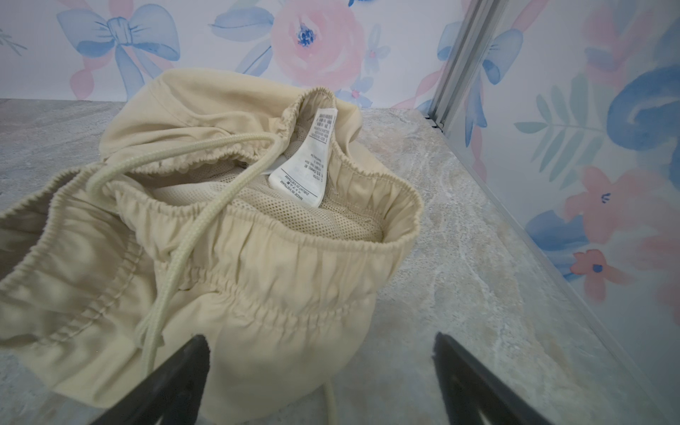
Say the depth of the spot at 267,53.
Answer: approximately 36.3 cm
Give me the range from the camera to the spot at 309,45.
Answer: approximately 36.4 cm
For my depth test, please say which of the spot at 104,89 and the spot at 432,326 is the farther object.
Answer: the spot at 104,89
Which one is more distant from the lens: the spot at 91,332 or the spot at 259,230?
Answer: the spot at 91,332
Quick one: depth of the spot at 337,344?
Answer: approximately 12.0 cm
